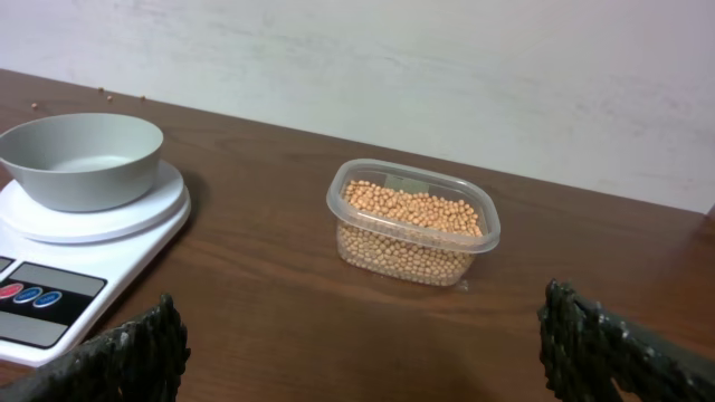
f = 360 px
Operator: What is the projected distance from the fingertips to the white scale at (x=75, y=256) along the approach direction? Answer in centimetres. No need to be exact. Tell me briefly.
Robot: Around 16 centimetres forward.
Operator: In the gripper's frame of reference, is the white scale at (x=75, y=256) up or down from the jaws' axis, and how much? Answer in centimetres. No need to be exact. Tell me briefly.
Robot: Shift 8 centimetres down.
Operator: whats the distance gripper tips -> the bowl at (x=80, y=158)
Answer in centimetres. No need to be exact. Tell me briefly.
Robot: Looks like 38 centimetres.
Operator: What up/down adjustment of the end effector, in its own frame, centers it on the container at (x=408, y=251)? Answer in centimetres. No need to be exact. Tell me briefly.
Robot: Move the gripper 10 centimetres down.
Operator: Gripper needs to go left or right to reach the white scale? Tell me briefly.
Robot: Pretty sure it's left.
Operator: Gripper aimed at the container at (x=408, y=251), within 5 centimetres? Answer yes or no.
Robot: no
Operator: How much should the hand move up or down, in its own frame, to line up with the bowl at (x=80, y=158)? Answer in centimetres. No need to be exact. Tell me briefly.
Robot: The gripper should go 4 centimetres down.
